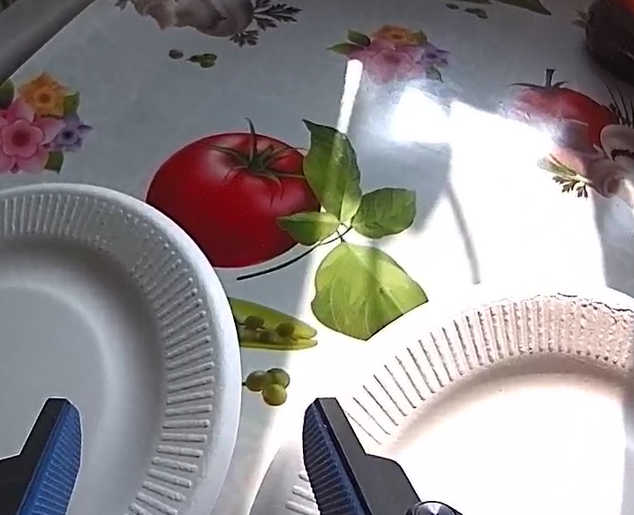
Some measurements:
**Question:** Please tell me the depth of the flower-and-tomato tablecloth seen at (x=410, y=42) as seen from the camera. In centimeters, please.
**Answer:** 27.2cm.

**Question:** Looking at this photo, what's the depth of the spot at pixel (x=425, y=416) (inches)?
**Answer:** 5.9in.

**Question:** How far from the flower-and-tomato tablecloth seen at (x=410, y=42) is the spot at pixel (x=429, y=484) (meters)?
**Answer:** 0.218m.

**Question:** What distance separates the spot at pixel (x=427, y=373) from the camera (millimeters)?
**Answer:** 152mm.

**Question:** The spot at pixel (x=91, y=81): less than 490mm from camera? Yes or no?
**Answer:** Yes.

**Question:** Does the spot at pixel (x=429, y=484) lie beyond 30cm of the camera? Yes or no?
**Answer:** No.

